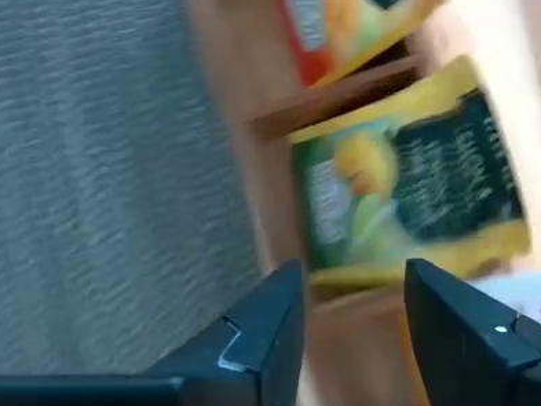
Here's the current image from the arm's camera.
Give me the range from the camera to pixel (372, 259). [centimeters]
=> 16.4 centimeters, roughly.
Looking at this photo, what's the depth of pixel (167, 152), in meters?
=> Roughly 0.213 meters from the viewpoint.
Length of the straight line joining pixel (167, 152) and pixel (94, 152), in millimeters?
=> 34 millimeters or so.
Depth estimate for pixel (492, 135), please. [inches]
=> Estimated at 5.4 inches.
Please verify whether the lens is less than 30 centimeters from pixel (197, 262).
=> yep
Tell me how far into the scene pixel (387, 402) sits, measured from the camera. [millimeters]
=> It's 183 millimeters away.
